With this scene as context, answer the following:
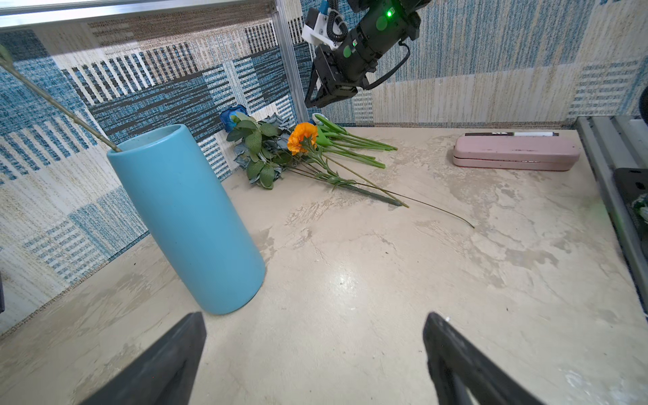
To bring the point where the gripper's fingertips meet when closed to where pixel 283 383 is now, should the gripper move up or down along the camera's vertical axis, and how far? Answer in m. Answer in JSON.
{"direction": "down", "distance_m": 0.126}

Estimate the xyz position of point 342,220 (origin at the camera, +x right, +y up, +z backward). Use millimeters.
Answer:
(53, -40, -396)

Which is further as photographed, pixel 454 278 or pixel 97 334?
pixel 97 334

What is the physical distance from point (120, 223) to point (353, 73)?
1.827 ft

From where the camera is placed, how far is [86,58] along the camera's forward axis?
418 millimetres

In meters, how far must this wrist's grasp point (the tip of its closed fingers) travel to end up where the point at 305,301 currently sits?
0.212

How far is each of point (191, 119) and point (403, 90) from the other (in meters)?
0.579

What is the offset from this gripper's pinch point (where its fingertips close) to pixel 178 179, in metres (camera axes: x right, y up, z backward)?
(-0.126, 0.065, -0.124)

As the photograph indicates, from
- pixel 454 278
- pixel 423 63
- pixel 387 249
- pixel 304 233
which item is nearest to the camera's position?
pixel 454 278

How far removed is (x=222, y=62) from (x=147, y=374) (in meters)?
0.709

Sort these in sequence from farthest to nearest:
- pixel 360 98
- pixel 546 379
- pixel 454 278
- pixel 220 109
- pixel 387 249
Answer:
pixel 360 98 > pixel 220 109 > pixel 387 249 > pixel 454 278 > pixel 546 379

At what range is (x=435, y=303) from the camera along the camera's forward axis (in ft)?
0.830

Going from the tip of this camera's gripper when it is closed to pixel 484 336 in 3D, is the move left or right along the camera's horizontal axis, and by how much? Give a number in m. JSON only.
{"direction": "right", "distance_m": 0.168}

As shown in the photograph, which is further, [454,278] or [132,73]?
[132,73]

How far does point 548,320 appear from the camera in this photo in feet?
0.715

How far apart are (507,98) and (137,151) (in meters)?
0.708

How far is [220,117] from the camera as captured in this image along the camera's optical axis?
59.7 centimetres

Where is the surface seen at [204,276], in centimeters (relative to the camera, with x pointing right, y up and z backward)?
(-12.5, -8.9, -26.8)

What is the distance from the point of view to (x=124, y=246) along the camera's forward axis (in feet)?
1.657

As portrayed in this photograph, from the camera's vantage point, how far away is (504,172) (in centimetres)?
39.4

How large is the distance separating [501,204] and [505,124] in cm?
33.0

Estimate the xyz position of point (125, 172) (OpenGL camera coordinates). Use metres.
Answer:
(-0.165, 0.019, -0.202)

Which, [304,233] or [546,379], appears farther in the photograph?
[304,233]

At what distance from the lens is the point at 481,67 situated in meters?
0.520

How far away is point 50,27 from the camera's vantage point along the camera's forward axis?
13.82 inches

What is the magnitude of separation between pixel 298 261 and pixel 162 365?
0.930ft

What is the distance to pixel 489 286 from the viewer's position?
0.254 metres
